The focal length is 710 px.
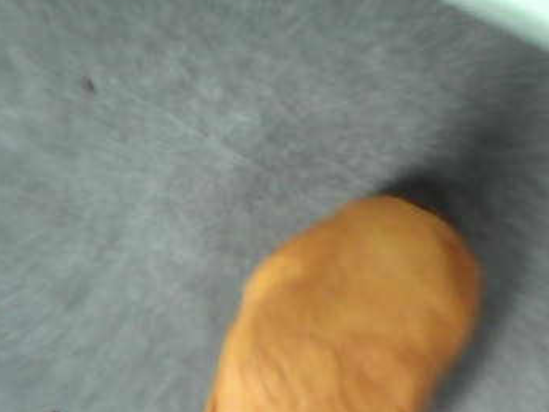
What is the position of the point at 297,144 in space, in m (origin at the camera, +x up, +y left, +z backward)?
(0.017, -0.007, -0.202)

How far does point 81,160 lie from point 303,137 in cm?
7.0

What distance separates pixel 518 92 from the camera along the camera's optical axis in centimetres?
18.5

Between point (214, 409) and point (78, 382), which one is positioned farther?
point (78, 382)

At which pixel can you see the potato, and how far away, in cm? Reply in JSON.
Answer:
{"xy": [337, 370], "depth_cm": 15.2}

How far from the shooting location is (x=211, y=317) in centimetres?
21.1

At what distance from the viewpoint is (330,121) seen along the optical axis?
0.199m

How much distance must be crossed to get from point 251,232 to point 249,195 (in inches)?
0.41

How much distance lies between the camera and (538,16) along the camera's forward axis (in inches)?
5.48

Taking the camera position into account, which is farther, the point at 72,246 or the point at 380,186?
the point at 72,246

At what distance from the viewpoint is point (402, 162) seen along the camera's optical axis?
7.62 inches

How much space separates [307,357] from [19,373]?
0.391 feet

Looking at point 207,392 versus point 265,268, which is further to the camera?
point 207,392

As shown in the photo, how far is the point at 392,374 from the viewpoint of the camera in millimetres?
149

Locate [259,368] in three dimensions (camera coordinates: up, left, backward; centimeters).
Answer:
(-3.7, 0.3, -15.9)

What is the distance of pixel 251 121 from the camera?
0.206 meters

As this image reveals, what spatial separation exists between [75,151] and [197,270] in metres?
0.053

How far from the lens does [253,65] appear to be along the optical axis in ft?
0.676
